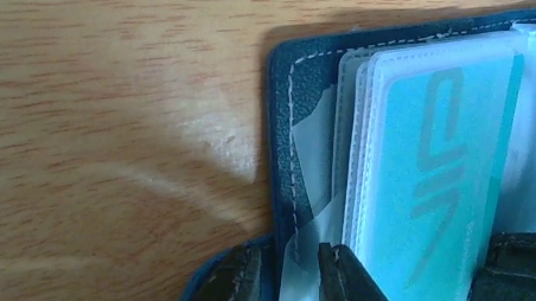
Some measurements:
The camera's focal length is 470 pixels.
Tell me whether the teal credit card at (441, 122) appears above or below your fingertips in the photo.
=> Above
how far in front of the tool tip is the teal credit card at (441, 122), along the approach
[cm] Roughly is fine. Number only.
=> 2
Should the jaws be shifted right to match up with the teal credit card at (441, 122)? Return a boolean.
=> True
